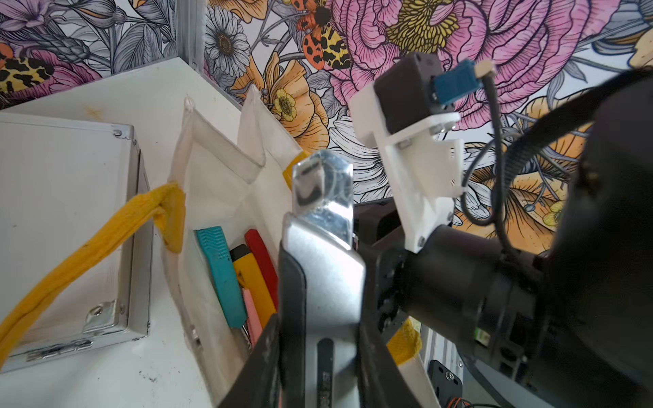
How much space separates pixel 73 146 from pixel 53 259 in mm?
86

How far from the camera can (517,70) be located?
1.038ft

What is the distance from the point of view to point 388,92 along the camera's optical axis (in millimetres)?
124

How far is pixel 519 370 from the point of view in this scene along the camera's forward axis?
104 mm

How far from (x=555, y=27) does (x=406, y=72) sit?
12.79 inches

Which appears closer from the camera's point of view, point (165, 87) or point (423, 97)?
point (423, 97)

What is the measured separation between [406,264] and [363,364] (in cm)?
7.0

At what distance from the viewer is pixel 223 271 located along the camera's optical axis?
0.320 metres

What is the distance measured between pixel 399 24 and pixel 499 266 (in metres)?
0.360

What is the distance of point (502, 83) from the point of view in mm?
331

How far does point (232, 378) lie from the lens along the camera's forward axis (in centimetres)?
27.9

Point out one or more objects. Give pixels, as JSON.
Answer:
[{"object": "silver art knife", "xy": [325, 230]}, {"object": "limp pouch", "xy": [211, 191]}]

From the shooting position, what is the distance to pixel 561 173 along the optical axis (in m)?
0.366

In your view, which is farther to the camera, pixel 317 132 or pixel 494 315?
pixel 317 132

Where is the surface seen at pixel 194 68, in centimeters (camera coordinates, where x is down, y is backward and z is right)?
(-29.6, -56.0, -30.6)

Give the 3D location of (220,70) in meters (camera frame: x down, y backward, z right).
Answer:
(-0.282, -0.544, -0.236)

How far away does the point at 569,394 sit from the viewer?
0.305ft

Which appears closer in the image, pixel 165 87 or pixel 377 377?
pixel 377 377
